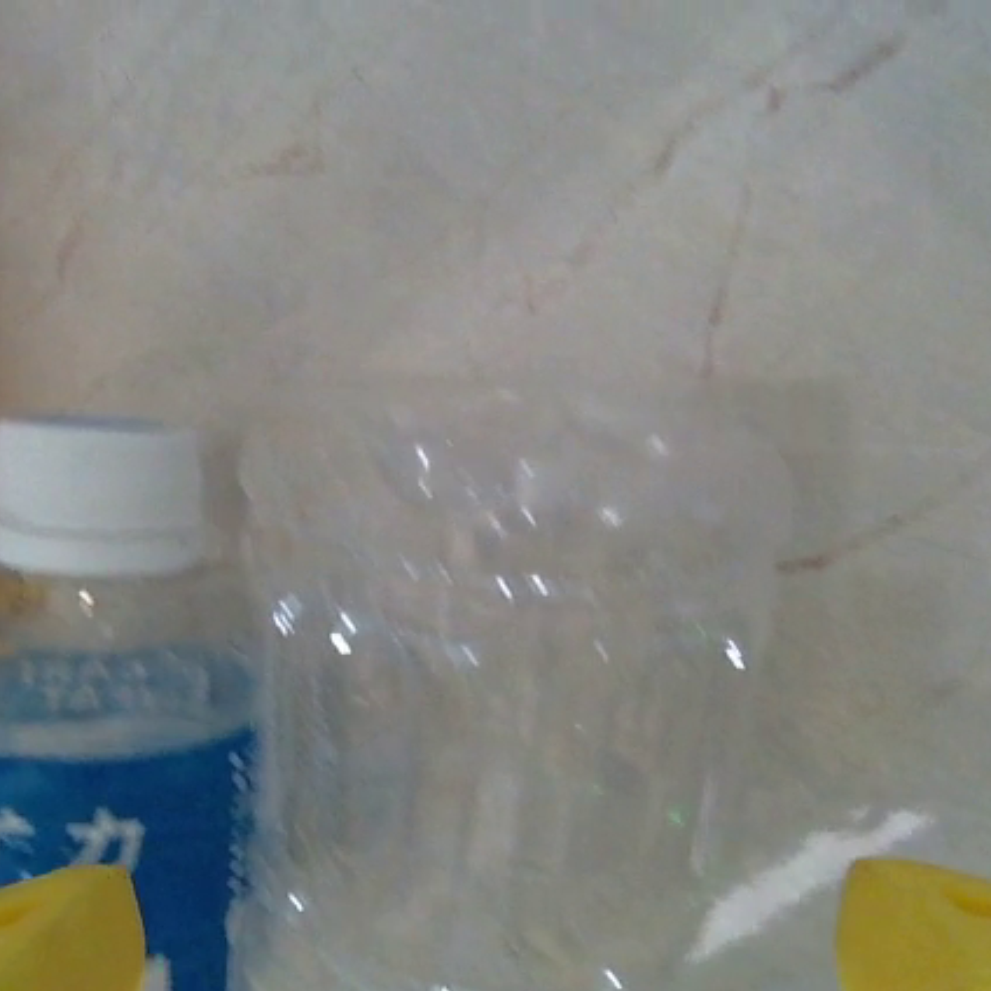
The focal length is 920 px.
How far would the fingers have to move in a straight line to touch the blue-label bottle at x=61, y=819 in centimetres? Round it. Answer: 6
